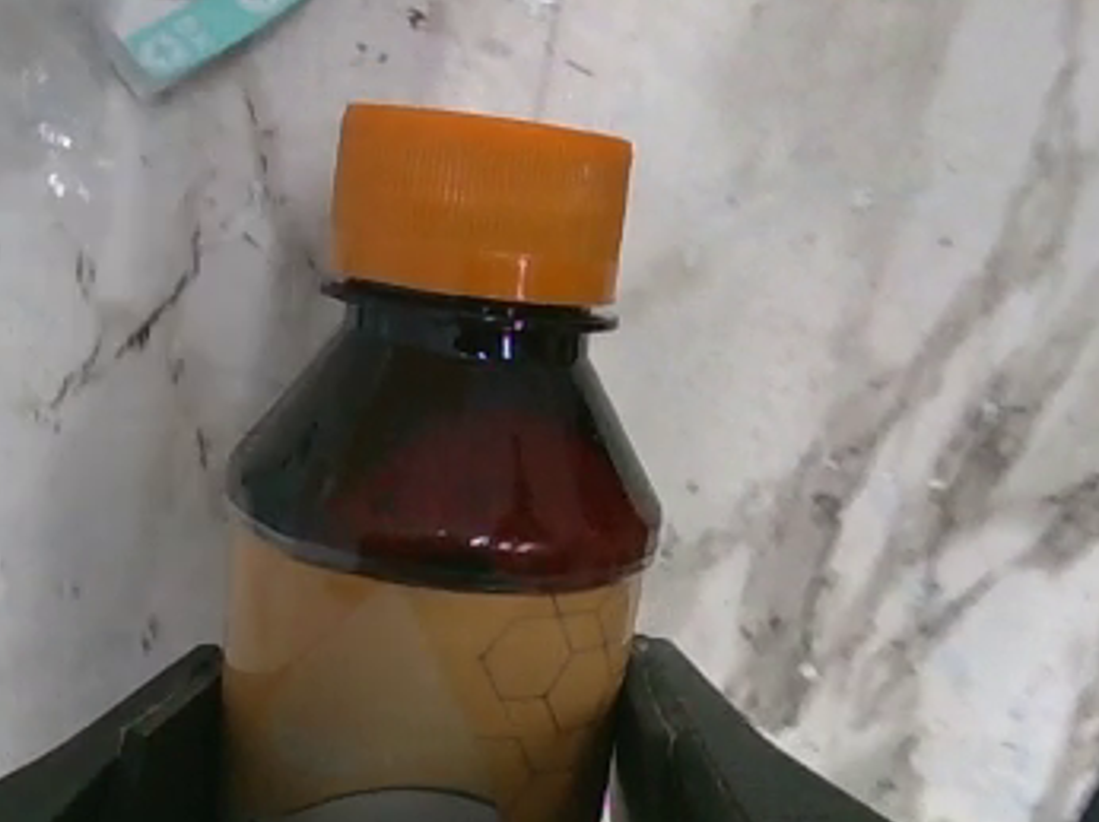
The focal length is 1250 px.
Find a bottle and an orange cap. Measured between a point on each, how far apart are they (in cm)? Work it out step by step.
Bottle: at (446, 506), depth ≈ 10.9 cm
Orange cap: at (458, 204), depth ≈ 10.8 cm
Offset across the image ≈ 2.6 cm
Depth offset = 10.9 − 10.8 = 0.1 cm
Straight-line distance = √(offset across the image² + depth offset²) = √(2.6² + 0.1²) = 2.6 cm
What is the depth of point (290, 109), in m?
0.152
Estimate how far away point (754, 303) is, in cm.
18.0
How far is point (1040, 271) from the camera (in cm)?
19.5
